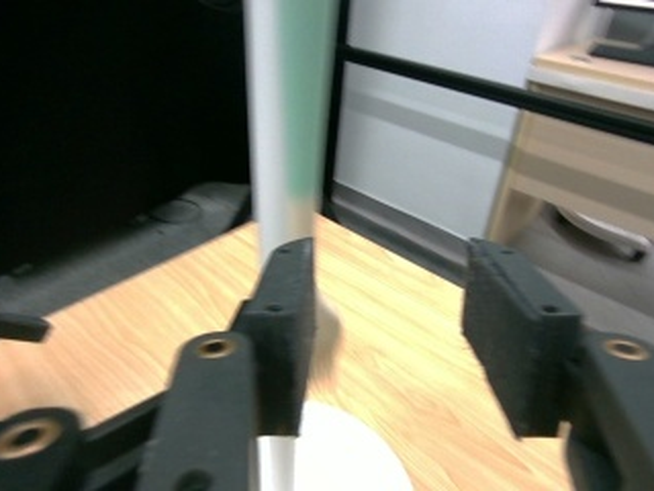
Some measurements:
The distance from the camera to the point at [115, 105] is 140.7 centimeters.
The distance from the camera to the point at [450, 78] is 110.8 centimeters.
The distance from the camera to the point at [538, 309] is 7.2 centimeters.
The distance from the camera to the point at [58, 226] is 144.6 centimeters.
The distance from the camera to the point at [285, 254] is 9.7 centimeters.
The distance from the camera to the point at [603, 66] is 115.6 centimeters.
